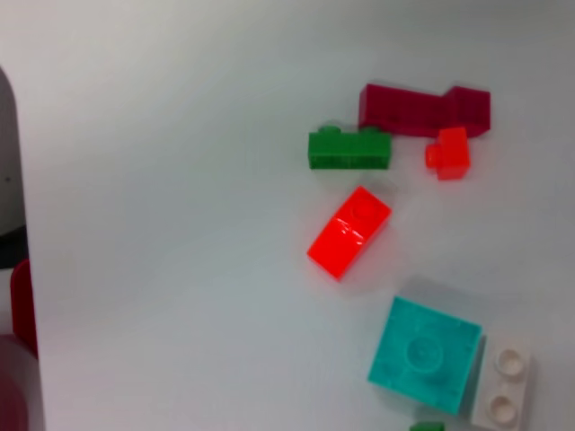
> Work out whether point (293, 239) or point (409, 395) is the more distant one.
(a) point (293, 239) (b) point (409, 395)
(a) point (293, 239)
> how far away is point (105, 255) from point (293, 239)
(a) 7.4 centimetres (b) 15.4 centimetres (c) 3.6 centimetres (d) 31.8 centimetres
(a) 7.4 centimetres
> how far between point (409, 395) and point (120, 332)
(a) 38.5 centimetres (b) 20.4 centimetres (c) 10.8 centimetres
(c) 10.8 centimetres
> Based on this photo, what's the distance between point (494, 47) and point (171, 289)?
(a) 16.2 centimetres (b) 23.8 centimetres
(a) 16.2 centimetres
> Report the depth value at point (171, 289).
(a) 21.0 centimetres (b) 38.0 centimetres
(a) 21.0 centimetres
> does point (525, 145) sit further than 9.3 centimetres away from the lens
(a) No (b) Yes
(b) Yes
